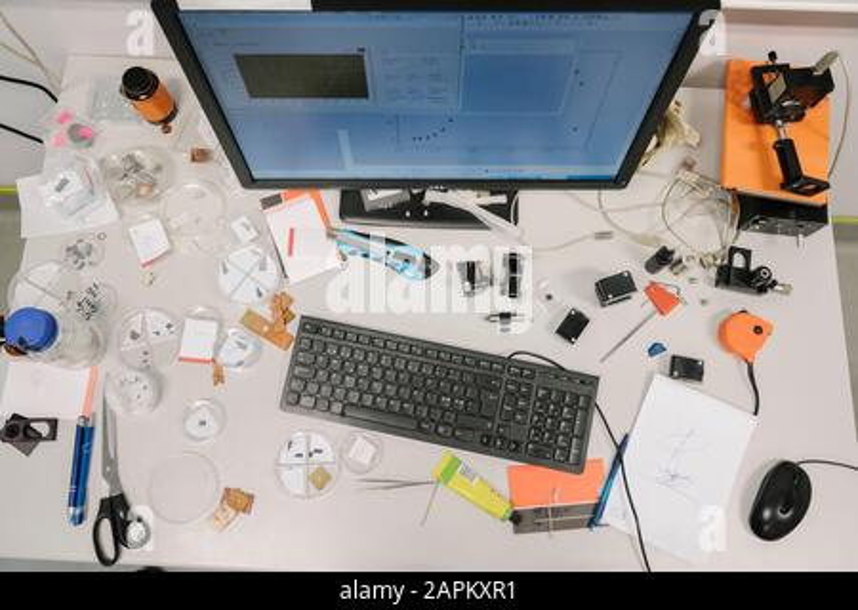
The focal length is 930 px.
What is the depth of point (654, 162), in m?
1.483
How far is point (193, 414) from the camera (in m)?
1.354
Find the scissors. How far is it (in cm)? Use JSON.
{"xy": [115, 504], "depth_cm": 130.8}
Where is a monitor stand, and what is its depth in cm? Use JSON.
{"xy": [420, 212], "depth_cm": 144.3}
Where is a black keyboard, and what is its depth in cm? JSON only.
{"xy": [439, 393], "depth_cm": 134.7}
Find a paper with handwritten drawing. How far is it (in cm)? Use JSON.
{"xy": [681, 469], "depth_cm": 133.2}
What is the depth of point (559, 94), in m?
1.187
